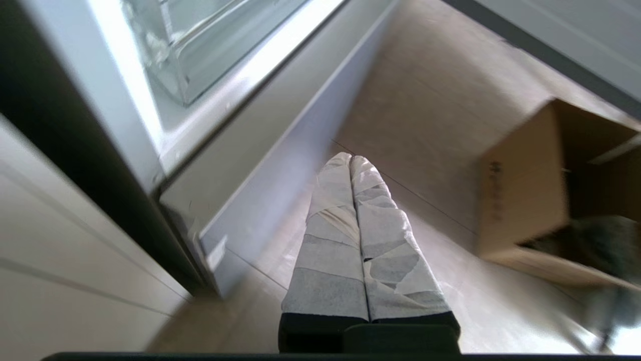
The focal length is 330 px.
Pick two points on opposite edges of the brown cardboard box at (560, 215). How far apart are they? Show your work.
Physical span ≈ 67.8 cm
Opposite edges: (558, 283), (565, 102)
Apparent span = √((565 − 558)² + (283 − 102)²) = 181 px
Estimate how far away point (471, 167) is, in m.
1.53
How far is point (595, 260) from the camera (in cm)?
115.3
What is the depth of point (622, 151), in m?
1.21
